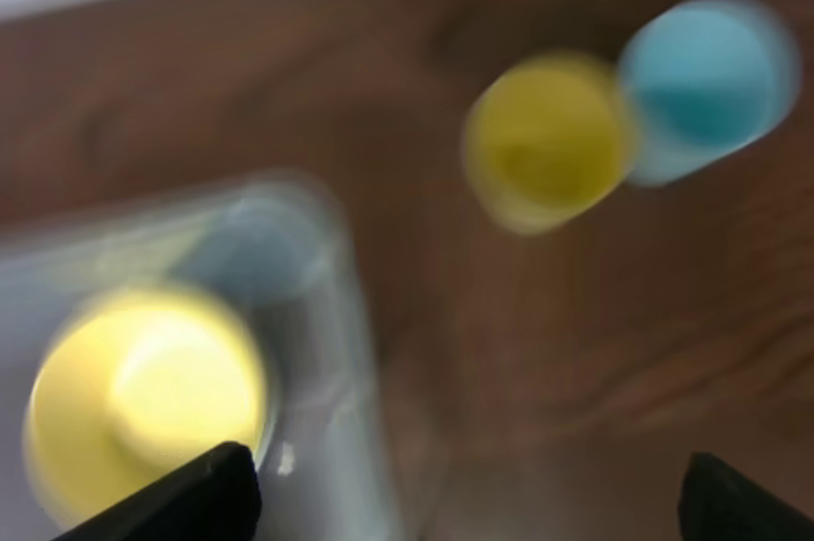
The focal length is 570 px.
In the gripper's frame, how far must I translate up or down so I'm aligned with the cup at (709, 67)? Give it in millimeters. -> Move the gripper 53 millimeters up.
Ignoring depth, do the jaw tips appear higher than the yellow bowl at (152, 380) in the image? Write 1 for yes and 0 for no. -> 0.
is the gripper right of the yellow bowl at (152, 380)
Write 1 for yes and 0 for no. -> 1
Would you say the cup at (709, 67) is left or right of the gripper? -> The answer is right.
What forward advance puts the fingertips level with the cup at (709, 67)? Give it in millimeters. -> 244 millimeters from the fingertips.
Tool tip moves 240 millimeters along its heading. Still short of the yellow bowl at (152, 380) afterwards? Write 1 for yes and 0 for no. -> 0
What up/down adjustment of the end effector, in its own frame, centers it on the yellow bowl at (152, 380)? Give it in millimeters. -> It's 93 millimeters down in the gripper's frame.
